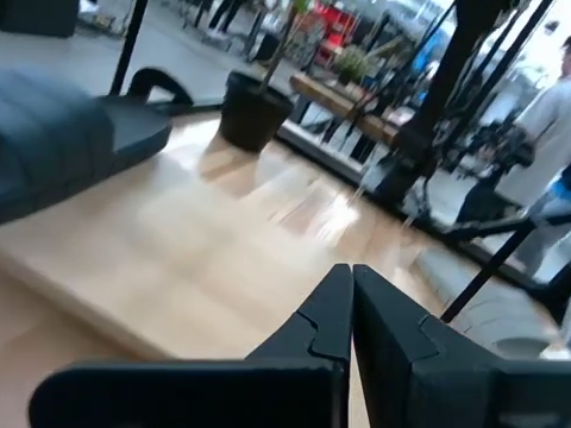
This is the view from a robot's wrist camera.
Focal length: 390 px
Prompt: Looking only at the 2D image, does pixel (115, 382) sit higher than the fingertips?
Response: No.

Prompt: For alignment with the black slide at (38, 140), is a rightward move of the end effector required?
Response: No.

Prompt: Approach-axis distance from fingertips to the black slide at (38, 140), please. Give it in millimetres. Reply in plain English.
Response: Something like 133mm.

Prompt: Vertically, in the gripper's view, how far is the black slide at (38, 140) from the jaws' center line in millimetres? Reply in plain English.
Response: Shift 20mm up to line up.

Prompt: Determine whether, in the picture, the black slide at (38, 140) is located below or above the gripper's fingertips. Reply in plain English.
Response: The black slide at (38, 140) appears above the gripper's fingertips in the picture.

